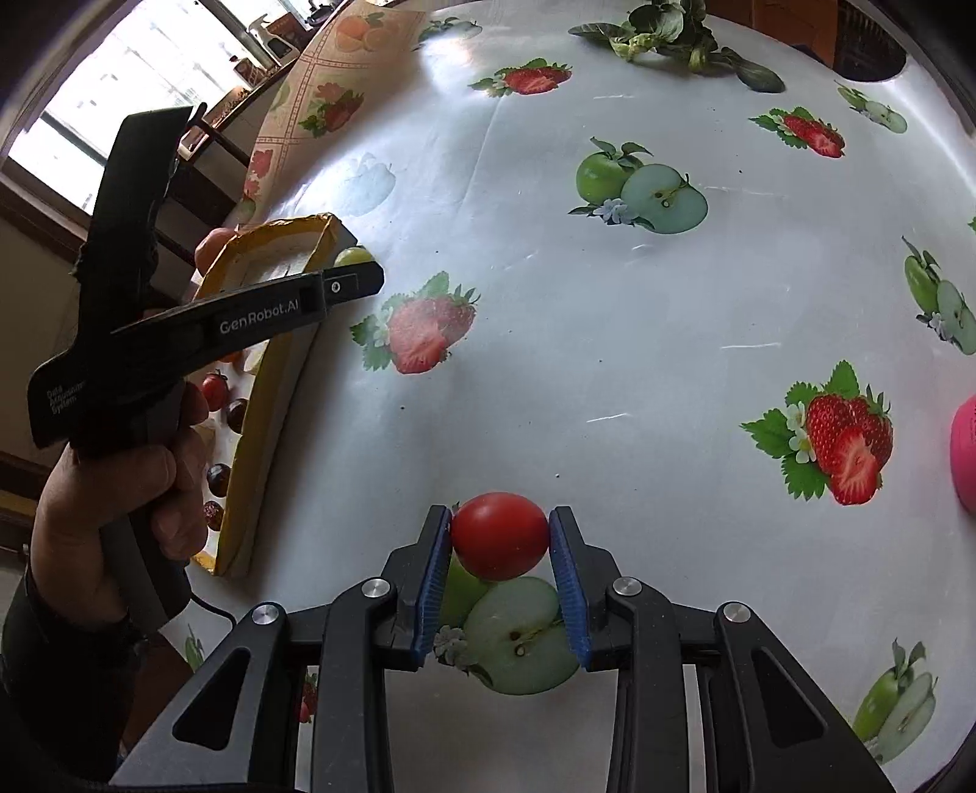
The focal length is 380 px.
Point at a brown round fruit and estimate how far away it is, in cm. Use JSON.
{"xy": [218, 477], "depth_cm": 23.6}
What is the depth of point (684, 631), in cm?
6.7
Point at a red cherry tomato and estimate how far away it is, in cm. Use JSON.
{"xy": [499, 532], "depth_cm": 11.0}
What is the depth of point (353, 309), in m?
0.259
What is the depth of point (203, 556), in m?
0.213
